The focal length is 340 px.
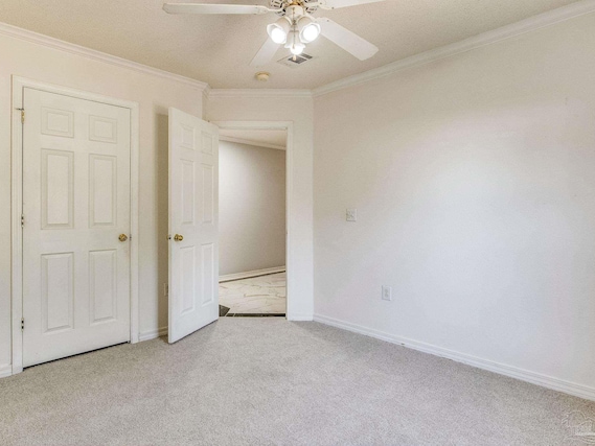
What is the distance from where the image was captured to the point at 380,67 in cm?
297

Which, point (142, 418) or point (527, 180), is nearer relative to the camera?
point (142, 418)

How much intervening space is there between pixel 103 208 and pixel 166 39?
1.39 meters

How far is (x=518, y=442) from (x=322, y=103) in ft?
9.80

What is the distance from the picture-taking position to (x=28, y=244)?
2.34 meters

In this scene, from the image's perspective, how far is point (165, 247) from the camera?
3065mm

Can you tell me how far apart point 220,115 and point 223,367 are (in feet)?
7.90

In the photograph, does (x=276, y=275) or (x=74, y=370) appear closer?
(x=74, y=370)

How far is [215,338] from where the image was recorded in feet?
9.73

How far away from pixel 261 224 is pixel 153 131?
3554mm

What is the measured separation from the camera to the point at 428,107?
2.74 meters

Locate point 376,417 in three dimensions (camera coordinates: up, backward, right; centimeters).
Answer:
(-106, -186, 43)

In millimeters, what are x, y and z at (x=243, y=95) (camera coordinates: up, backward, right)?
(1312, -3458, -561)

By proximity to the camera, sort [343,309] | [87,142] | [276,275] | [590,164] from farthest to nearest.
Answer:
[276,275]
[343,309]
[87,142]
[590,164]

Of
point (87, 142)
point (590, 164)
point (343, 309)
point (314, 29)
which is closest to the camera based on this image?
point (314, 29)

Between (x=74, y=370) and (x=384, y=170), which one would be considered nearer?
(x=74, y=370)

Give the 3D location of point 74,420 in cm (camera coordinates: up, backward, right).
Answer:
(-106, -177, -119)

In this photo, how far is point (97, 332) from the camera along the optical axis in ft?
8.76

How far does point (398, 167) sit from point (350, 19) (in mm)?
1220

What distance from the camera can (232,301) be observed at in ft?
14.1

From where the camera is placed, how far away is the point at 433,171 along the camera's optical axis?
2712 mm

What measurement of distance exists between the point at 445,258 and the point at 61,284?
295cm

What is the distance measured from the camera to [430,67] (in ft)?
8.95
